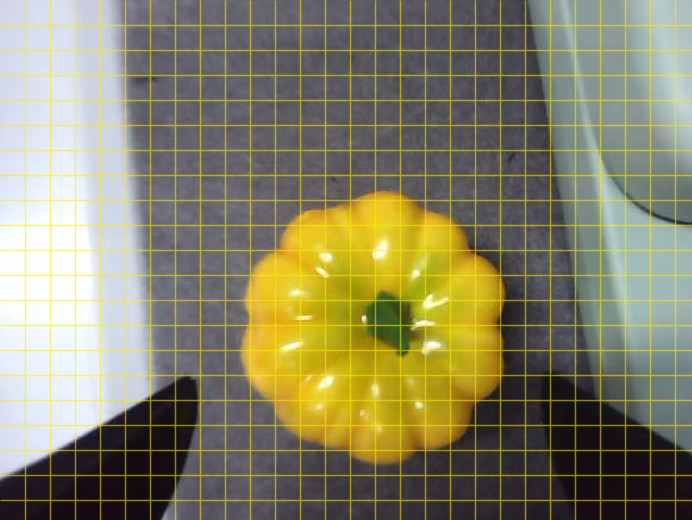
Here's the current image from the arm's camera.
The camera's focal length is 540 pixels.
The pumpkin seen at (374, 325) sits 0.146 metres from the camera.
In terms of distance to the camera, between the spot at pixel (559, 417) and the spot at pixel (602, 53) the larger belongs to the spot at pixel (602, 53).
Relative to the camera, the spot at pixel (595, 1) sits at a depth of 0.138 metres.
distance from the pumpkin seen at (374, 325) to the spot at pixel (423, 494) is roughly 0.083 metres
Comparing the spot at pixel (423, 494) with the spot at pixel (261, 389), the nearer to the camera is the spot at pixel (261, 389).
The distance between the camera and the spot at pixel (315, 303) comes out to 0.148 metres.
